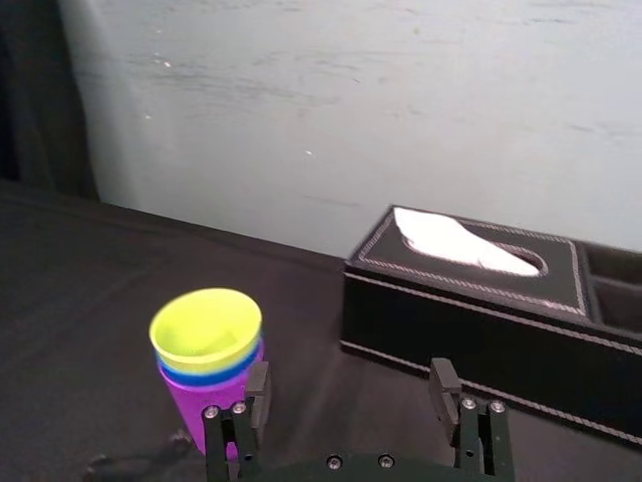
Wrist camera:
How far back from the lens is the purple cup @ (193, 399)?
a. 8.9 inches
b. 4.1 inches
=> a. 8.9 inches
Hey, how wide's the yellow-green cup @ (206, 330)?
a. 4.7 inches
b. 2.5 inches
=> b. 2.5 inches
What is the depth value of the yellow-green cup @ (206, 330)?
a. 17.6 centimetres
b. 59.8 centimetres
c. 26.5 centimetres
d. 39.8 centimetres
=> c. 26.5 centimetres
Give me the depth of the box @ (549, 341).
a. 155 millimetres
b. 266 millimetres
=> b. 266 millimetres
